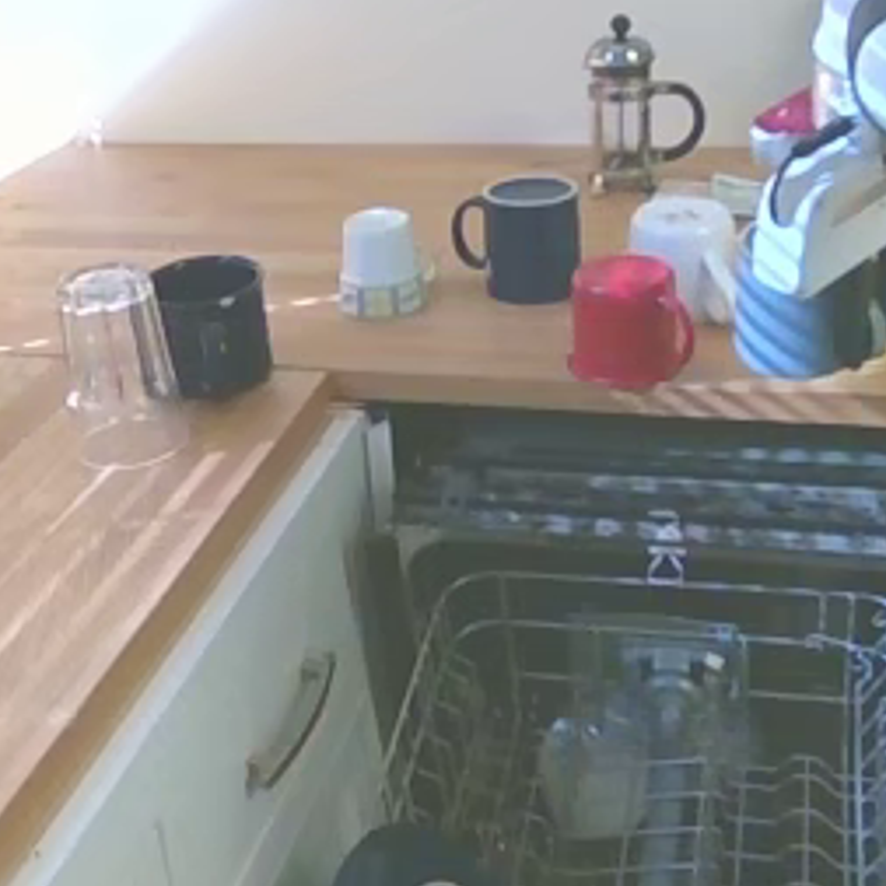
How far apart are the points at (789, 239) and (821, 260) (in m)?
0.029
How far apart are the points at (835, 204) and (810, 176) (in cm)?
2.3
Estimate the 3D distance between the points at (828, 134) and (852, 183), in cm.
3.2
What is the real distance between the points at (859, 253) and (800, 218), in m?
0.070
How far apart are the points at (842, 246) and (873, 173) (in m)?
0.046
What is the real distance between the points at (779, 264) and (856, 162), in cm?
7.2
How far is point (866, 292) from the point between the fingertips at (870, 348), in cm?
6.2
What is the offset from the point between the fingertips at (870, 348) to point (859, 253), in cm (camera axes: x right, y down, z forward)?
-3.6, -5.8, -9.2
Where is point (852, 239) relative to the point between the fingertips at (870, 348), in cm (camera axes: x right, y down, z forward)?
-4.4, -6.6, -10.3
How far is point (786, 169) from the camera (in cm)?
78.1
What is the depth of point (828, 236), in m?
0.806
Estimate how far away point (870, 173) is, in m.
0.806
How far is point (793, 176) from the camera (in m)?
0.785
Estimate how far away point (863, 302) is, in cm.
88.9
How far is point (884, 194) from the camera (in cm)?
82.9
